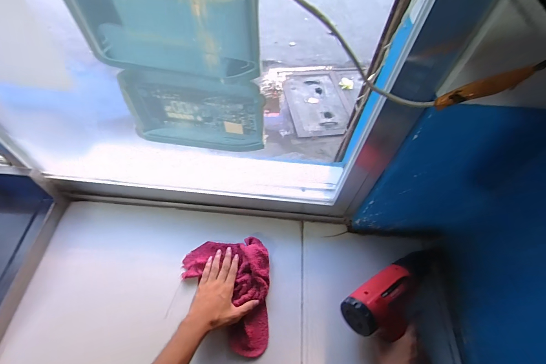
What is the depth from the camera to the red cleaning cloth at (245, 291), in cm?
60.3
